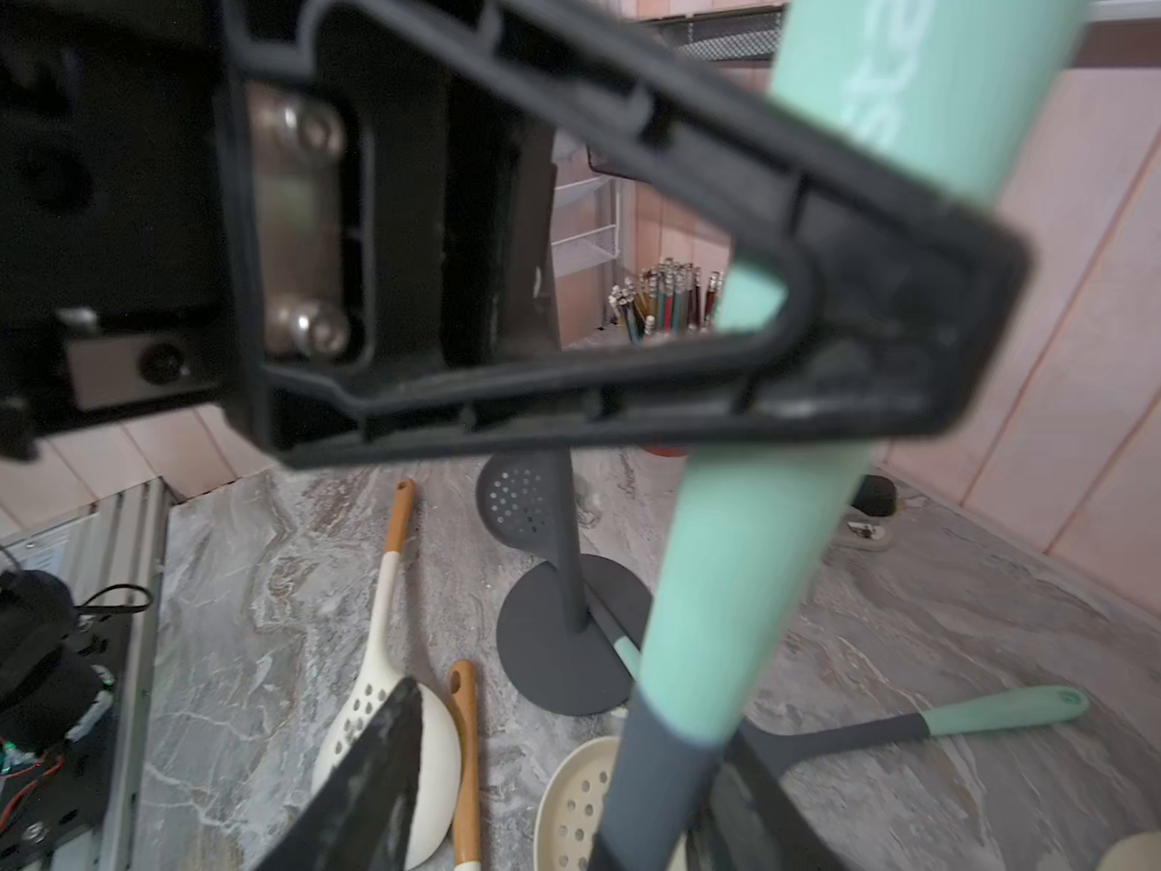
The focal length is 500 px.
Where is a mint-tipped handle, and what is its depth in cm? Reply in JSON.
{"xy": [1035, 706], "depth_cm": 34.2}
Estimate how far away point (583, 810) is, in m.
0.33
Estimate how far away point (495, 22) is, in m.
0.05
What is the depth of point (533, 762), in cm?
35.6
